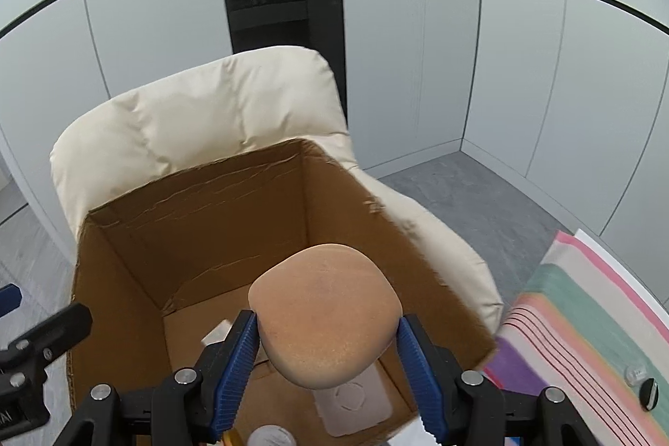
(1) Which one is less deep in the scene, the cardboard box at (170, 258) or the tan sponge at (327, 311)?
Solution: tan sponge
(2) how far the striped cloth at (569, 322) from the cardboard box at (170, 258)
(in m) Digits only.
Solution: 0.574
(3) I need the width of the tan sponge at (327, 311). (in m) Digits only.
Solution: 0.058
